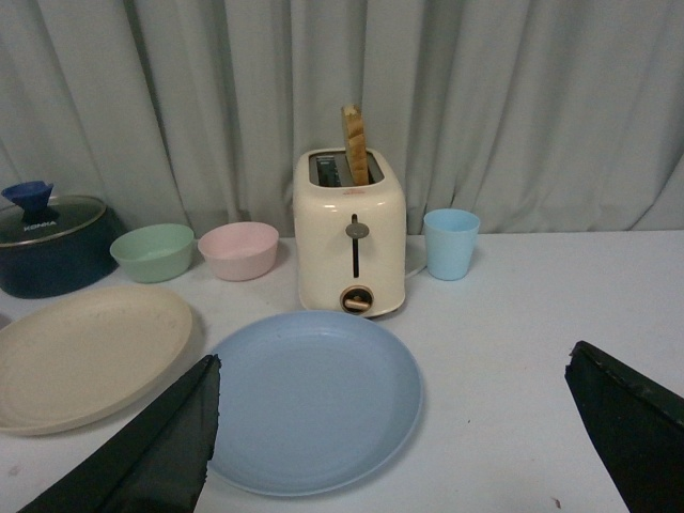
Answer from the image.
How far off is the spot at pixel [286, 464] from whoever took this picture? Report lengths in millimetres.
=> 359mm.
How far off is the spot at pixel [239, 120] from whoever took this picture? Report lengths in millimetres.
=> 599mm.
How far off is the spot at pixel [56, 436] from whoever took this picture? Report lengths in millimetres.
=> 394mm.
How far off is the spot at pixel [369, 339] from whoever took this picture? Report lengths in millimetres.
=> 475mm.
